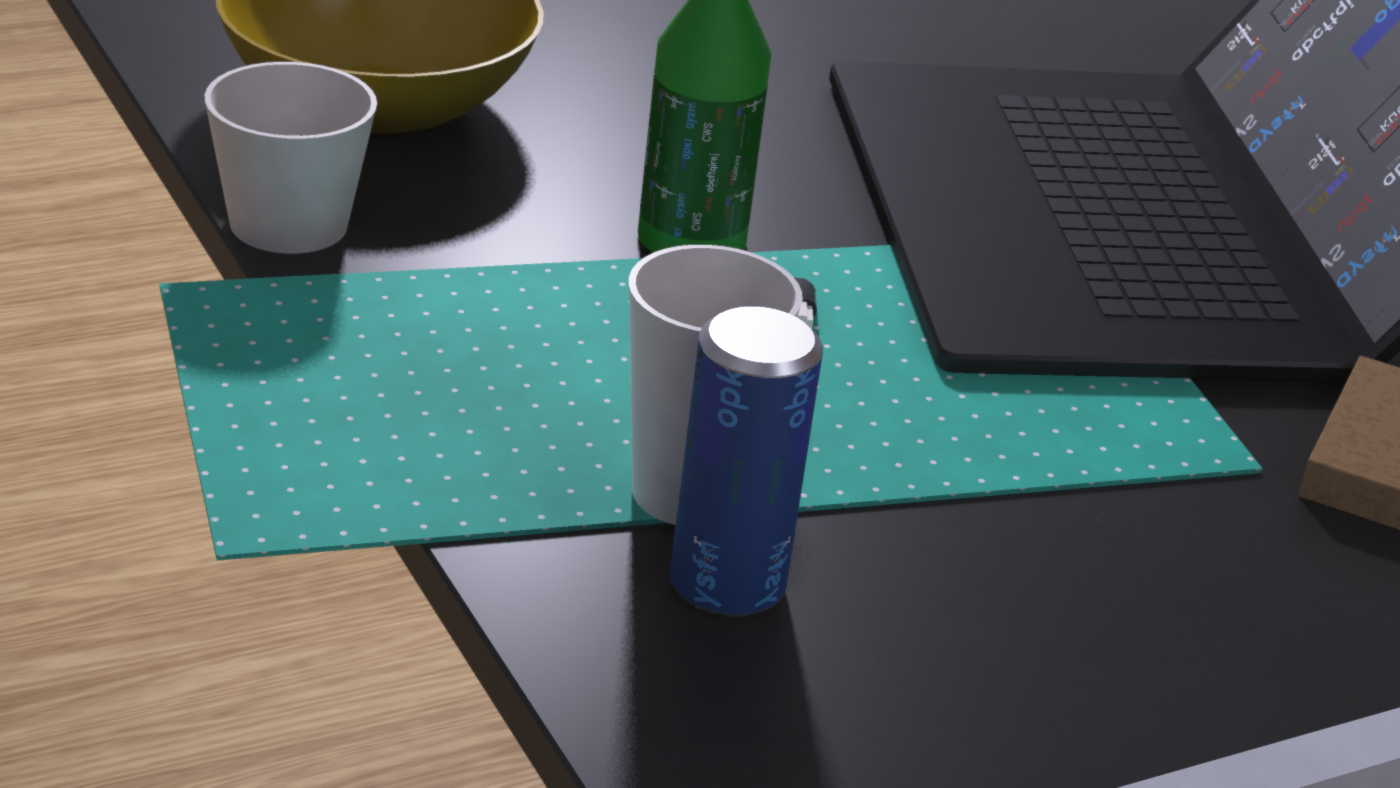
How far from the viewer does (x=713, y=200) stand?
1.353 meters

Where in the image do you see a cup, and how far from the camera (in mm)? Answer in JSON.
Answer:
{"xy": [285, 171], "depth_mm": 1305}

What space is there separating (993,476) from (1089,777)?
0.708ft

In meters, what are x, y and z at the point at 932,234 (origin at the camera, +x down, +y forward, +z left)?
(-0.089, 1.405, -0.130)

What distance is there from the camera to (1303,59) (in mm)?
1520

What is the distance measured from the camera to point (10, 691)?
223.1 centimetres

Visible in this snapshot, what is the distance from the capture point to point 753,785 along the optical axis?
3.357ft

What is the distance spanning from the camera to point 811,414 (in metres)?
1.074

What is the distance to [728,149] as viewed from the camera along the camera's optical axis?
1.338 m

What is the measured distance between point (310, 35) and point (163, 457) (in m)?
1.107

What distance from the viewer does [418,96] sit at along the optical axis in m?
1.410

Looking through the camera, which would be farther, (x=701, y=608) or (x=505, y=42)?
(x=505, y=42)

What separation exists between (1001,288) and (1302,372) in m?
0.165

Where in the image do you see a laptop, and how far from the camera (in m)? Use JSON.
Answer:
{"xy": [1151, 203], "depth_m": 1.463}

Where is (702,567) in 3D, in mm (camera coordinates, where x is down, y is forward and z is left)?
(76, 1101, -1)

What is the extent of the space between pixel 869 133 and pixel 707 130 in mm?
201

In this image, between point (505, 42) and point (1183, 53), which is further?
point (1183, 53)

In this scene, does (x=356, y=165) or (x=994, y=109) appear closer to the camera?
(x=356, y=165)

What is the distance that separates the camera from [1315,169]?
1.456m
